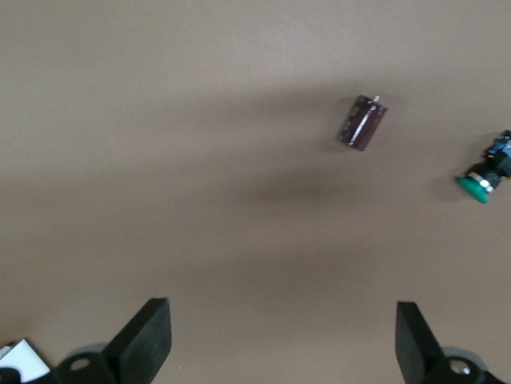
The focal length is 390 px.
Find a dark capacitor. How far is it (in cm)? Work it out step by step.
Location: (362, 121)
Endpoints: (349, 147), (375, 97)
Size in the image = √((375 − 349)² + (147 − 97)²) = 56 px
Real size ≈ 5.6 cm
Distance = focal length × real size ÷ size in the image = 390 × 5.6 ÷ 56 = 39.0 cm
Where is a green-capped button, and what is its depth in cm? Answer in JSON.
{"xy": [493, 167], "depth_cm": 40.2}
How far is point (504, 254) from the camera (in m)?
0.451
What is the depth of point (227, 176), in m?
0.422
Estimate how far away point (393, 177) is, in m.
0.425
